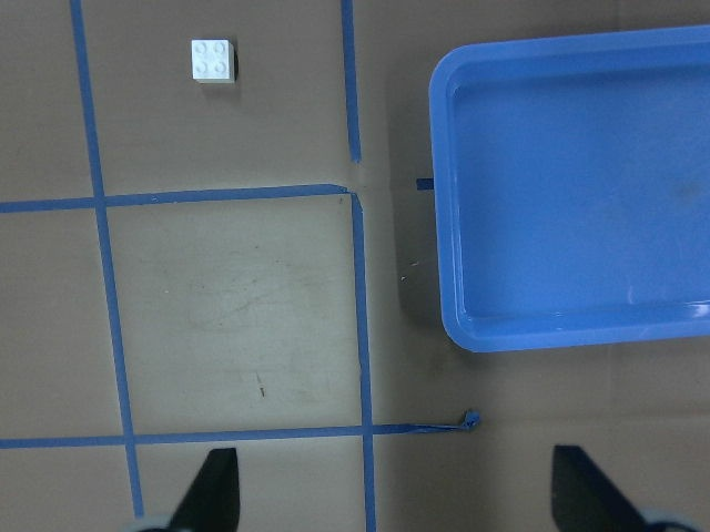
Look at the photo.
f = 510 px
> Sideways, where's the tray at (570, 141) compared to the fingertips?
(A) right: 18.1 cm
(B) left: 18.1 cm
A
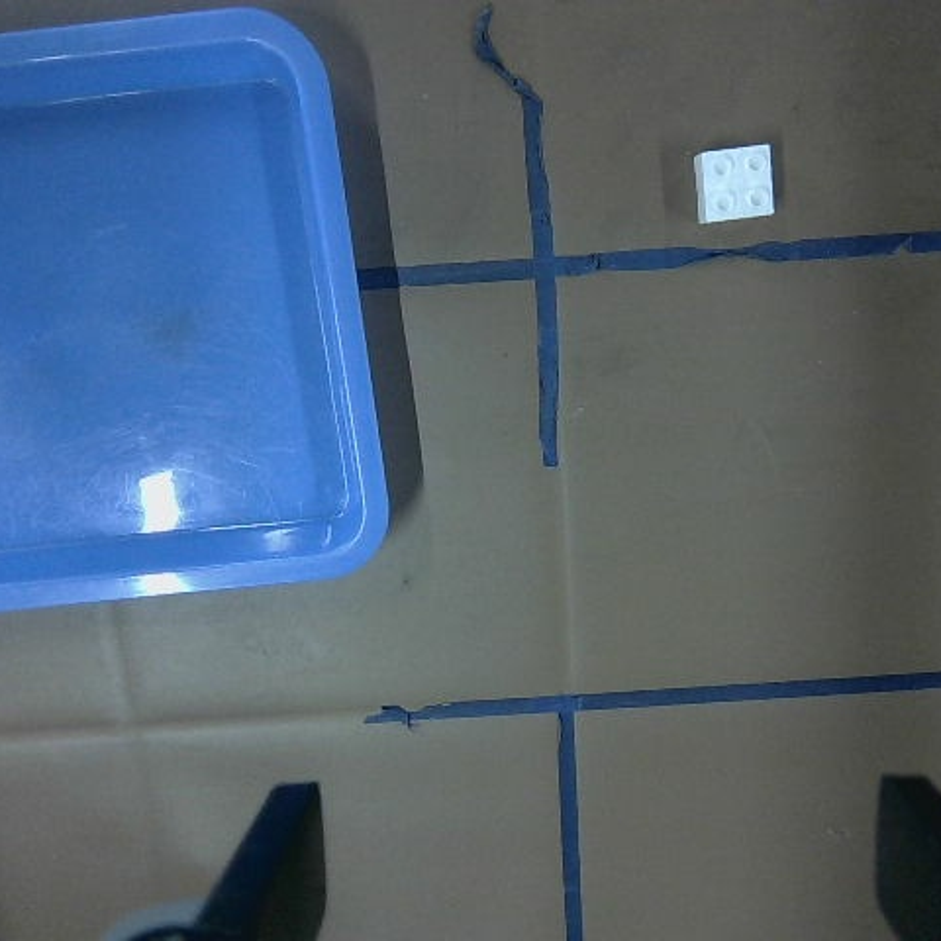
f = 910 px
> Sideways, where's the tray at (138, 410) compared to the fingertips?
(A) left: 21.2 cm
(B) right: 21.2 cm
A
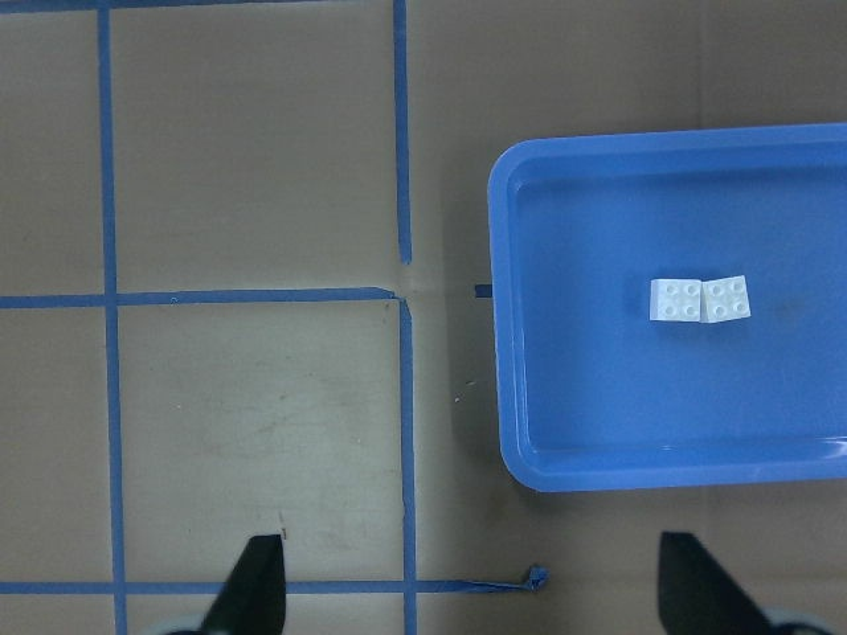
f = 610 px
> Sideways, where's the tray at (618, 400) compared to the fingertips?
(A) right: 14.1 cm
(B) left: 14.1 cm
A
